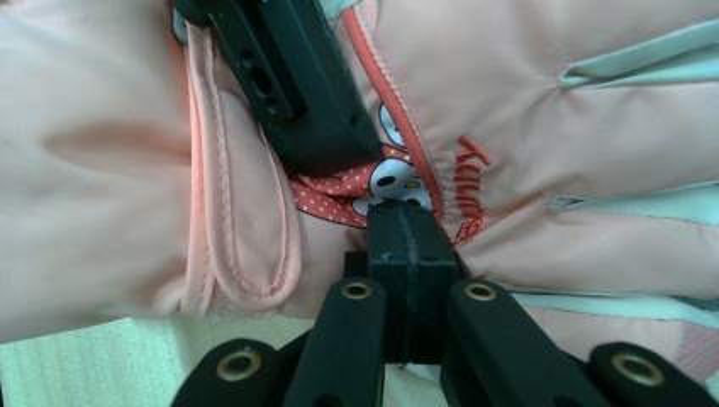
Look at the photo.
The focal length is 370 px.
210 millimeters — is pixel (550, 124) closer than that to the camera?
Yes
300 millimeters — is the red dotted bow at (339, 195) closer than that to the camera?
Yes
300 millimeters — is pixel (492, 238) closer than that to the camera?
Yes
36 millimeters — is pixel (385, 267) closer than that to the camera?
No
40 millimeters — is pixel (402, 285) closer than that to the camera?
No
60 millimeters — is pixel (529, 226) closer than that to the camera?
No
